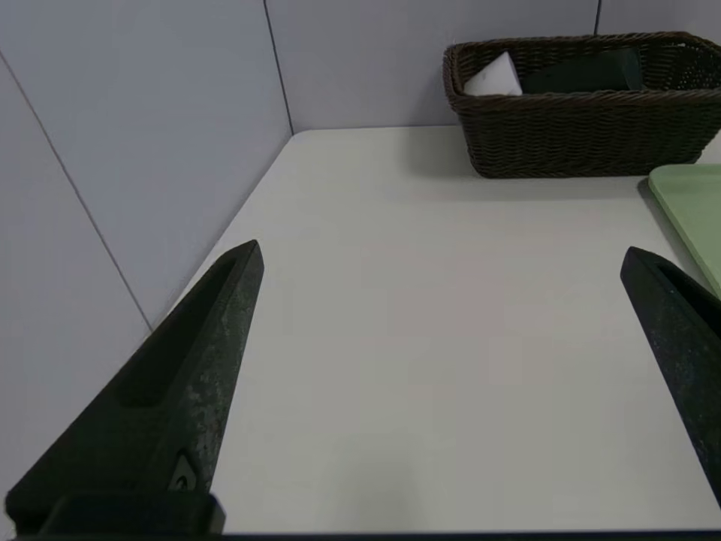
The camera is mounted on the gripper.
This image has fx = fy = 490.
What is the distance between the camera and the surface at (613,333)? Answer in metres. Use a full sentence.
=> Looking through the camera, the surface at (613,333) is about 0.32 metres away.
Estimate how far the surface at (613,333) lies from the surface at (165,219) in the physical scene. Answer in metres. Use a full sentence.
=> The 3D distance between the surface at (165,219) and the surface at (613,333) comes to 0.36 metres.
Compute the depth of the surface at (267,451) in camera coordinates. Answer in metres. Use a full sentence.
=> The camera sees the surface at (267,451) at a depth of 0.29 metres.
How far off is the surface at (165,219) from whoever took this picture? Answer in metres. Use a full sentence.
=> Relative to the camera, the surface at (165,219) sits at a depth of 0.42 metres.
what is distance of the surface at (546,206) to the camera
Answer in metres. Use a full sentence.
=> The scene depth at the surface at (546,206) is 0.46 metres.
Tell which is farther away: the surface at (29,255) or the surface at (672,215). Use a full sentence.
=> Out of the surface at (29,255) and the surface at (672,215), the one further from the camera is the surface at (672,215).
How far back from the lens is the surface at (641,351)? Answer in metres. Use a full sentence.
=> The surface at (641,351) is at a depth of 0.30 metres.
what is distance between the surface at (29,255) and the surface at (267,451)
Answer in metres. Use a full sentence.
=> Measured point to point, the surface at (29,255) and the surface at (267,451) are 0.18 metres apart.
